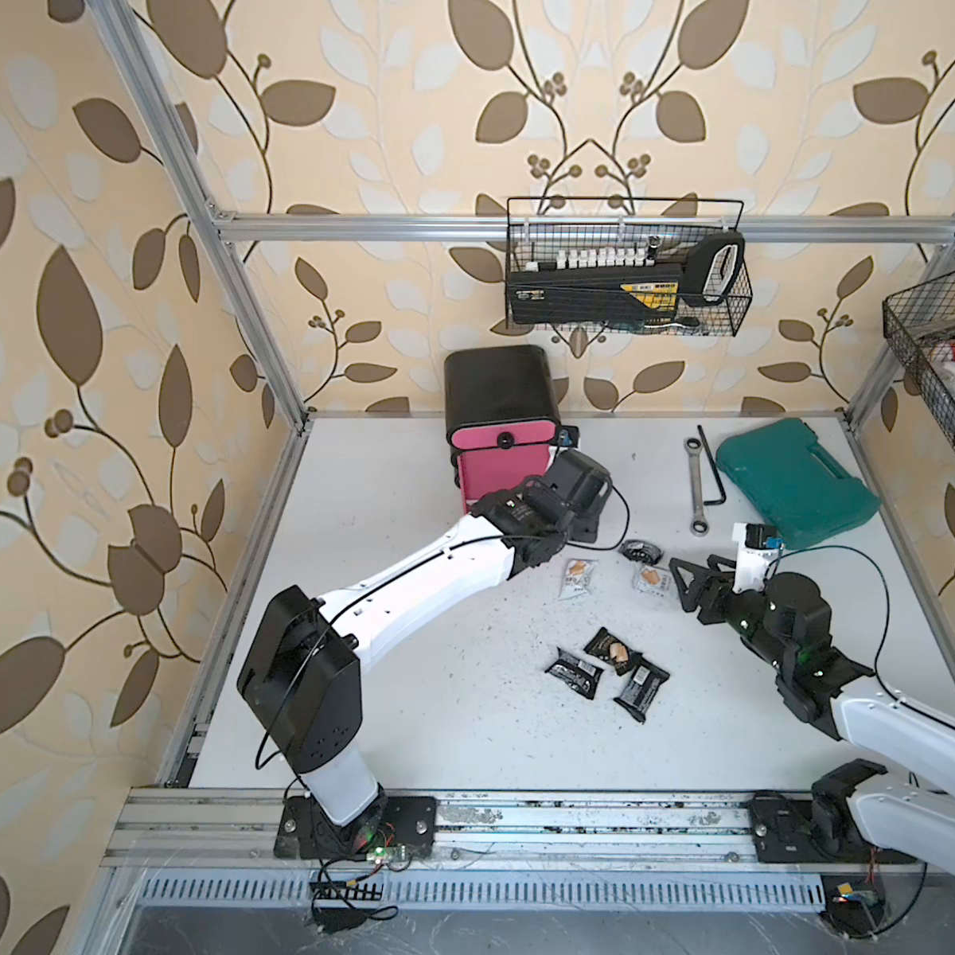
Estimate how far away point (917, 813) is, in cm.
56.7
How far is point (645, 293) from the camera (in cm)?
83.9
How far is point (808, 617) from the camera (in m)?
0.631
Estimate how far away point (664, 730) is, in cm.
84.2
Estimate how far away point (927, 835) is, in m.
0.549
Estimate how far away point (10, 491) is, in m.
0.606
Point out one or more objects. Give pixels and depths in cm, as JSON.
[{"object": "black cookie packet", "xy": [637, 693], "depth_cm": 85.6}, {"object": "green plastic tool case", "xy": [782, 469], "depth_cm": 109.0}, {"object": "black hex key", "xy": [699, 428], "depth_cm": 120.3}, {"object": "aluminium base rail", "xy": [611, 834], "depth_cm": 76.6}, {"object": "black yellow tool box", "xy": [657, 281], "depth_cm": 81.8}]
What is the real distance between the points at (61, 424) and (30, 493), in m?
0.086
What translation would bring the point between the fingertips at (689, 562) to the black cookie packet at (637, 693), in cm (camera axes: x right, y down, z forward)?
-7.5, 19.2, 0.0
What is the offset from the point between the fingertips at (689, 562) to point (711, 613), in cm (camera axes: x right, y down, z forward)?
0.3, 5.2, -9.6
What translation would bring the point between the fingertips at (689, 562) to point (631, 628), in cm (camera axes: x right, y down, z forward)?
-7.2, 11.8, 8.2
